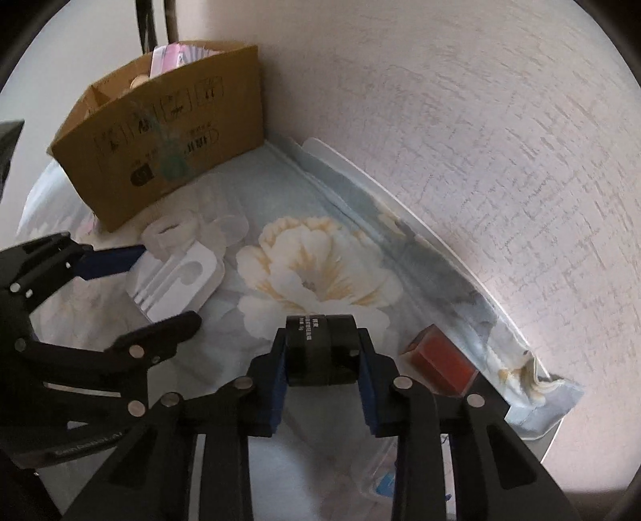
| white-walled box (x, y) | no white-walled box in view |
| front-most of pixel x=350, y=446, pixel x=403, y=337 | pixel x=350, y=446 |
| the rough plastered wall located at x=500, y=140 range from camera | 7cm |
